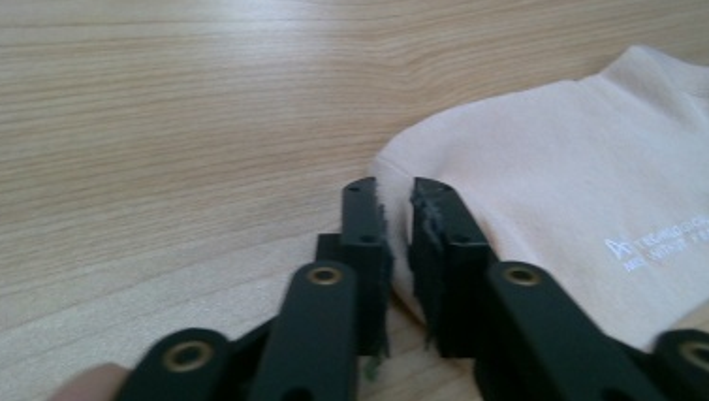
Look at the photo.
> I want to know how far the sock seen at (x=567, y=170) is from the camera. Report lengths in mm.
131 millimetres
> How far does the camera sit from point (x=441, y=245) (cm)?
8.0 centimetres
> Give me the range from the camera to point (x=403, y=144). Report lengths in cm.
11.4 centimetres
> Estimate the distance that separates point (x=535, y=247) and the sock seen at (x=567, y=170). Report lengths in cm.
3.6 centimetres
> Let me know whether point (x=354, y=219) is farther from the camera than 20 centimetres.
no
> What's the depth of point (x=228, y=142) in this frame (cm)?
12.0 centimetres
